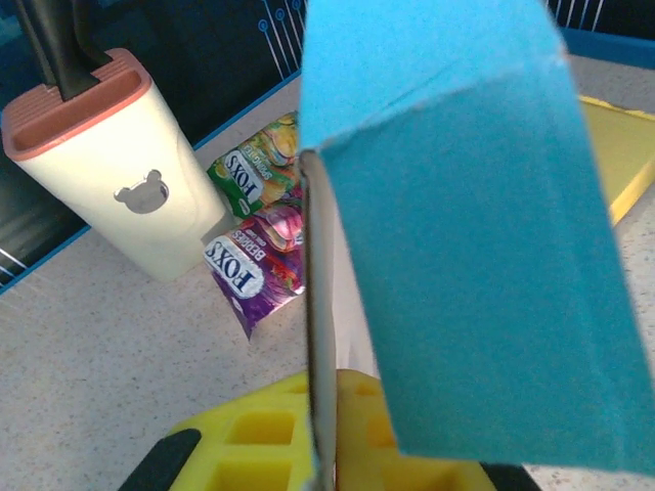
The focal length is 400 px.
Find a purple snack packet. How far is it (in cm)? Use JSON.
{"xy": [256, 260], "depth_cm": 39.2}
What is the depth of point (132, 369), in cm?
40.5
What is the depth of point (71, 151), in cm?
32.0
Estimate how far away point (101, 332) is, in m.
0.44
